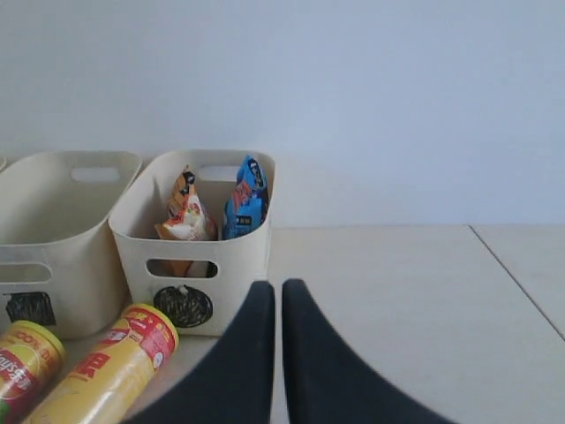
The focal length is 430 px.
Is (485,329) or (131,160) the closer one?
(485,329)

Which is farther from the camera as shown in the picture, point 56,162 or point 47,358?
point 56,162

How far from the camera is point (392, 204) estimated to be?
726 millimetres

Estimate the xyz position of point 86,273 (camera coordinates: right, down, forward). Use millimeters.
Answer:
(-215, 86, 482)

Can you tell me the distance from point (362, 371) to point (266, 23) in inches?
22.31

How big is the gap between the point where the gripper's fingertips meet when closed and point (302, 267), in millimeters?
537

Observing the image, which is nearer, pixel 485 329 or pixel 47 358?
pixel 47 358

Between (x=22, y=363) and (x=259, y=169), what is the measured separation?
13.94 inches

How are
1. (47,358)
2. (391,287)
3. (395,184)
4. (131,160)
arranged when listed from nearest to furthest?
(47,358) → (391,287) → (131,160) → (395,184)

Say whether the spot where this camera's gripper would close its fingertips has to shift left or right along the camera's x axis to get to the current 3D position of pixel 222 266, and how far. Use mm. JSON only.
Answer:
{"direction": "left", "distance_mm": 62}

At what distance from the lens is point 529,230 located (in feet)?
2.426

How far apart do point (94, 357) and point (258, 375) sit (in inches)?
15.83

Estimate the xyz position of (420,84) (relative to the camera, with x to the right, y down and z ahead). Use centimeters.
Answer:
(19.9, -15.8, 62.5)

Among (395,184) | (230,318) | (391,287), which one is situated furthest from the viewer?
(395,184)

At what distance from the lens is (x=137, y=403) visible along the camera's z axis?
1.466 feet

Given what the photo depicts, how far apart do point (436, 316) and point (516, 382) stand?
114mm

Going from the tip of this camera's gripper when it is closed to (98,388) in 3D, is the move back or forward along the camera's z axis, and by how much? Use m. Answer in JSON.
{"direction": "forward", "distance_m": 0.265}

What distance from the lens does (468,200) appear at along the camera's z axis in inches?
28.56

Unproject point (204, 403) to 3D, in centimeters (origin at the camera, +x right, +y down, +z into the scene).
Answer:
(-1.1, 3.0, 6.4)

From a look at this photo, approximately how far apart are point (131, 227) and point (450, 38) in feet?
1.595

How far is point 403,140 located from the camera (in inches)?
26.32

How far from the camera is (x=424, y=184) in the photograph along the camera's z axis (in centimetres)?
70.8

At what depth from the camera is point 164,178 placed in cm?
64.0

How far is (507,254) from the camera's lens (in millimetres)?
677

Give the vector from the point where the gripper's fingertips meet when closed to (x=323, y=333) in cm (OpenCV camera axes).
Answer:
(0.9, -0.4, -3.2)

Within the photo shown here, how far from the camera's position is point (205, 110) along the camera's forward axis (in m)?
0.641

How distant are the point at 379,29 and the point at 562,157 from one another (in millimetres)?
364
